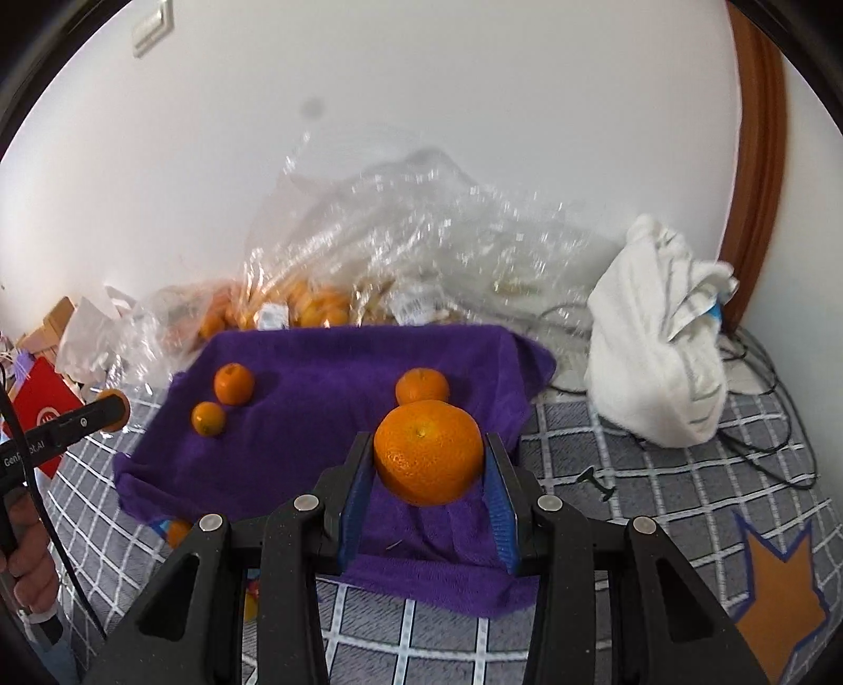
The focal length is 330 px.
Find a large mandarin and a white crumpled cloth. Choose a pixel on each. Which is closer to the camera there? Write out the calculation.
Large mandarin: pixel (428, 451), depth: about 10.1 cm
White crumpled cloth: pixel (659, 343), depth: about 18.9 cm
Comparison: 10.1 < 18.9
Answer: large mandarin
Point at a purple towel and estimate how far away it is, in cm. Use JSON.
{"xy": [327, 369], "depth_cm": 30.7}
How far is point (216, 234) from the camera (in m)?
0.386
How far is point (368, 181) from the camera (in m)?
0.329
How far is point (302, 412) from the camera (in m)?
0.268
